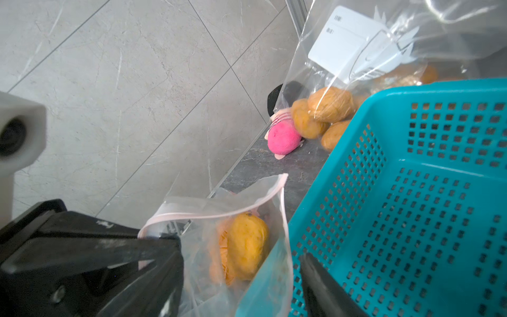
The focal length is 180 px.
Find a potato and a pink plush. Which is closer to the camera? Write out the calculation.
Potato: pixel (310, 128), depth ≈ 33.2 cm
Pink plush: pixel (284, 138), depth ≈ 38.5 cm
Comparison: 33.2 < 38.5
Answer: potato
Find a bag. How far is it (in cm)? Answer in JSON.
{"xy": [372, 45], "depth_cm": 22.9}
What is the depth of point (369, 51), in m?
0.231
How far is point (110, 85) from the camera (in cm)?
38.8
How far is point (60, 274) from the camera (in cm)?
9.3
